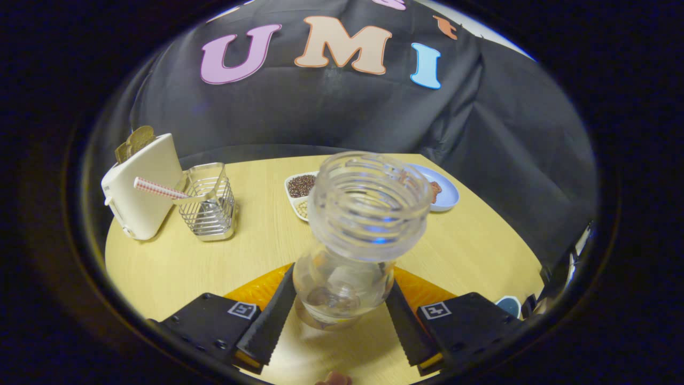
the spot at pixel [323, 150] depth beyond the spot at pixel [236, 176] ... 253 mm
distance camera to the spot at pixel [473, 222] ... 322 mm
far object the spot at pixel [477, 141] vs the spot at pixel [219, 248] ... the spot at pixel [477, 141]
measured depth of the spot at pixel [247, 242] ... 222 mm
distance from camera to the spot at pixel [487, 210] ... 375 mm
